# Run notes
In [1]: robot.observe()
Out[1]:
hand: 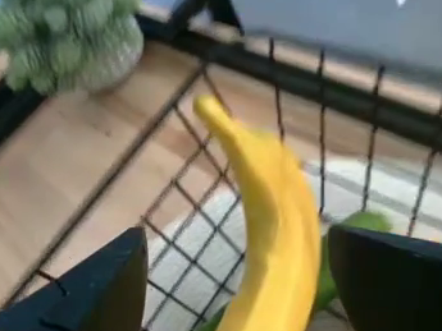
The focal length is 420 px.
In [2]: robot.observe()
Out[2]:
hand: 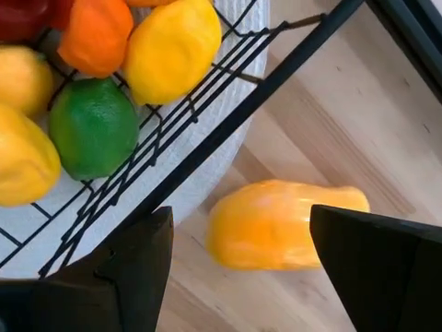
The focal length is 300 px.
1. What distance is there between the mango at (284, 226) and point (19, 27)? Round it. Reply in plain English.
About 19 cm.
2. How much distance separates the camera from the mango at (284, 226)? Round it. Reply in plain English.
19 cm, roughly.
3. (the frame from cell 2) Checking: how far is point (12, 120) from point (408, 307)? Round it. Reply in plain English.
I get 17 cm.
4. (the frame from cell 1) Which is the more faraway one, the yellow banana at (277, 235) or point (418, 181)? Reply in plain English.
My answer is point (418, 181).
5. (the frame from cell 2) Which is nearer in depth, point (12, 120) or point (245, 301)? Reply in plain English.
The closer one is point (12, 120).
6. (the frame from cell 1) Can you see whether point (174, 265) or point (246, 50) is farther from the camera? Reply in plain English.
Point (246, 50) is farther.
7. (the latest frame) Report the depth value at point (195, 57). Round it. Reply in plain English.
Somewhere near 16 cm.
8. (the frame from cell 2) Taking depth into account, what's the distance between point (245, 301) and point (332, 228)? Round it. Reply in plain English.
They're about 20 cm apart.
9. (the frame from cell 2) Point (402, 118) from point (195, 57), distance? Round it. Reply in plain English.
About 17 cm.
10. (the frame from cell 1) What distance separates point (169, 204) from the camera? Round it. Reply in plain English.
About 34 cm from the camera.
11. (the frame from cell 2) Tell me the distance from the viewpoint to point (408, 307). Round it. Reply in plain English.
It's about 6 cm away.
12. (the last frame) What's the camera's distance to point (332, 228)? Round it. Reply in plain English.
9 cm.
